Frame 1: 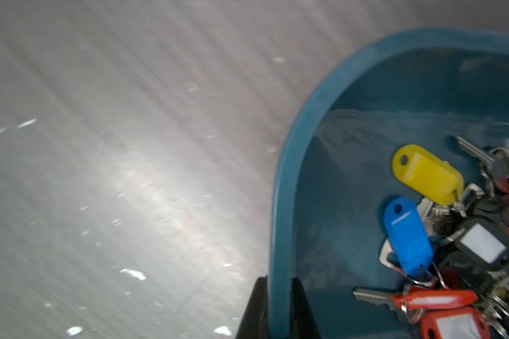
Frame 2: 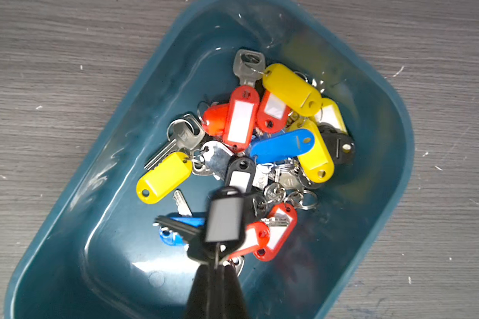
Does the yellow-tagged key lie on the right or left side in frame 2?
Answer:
left
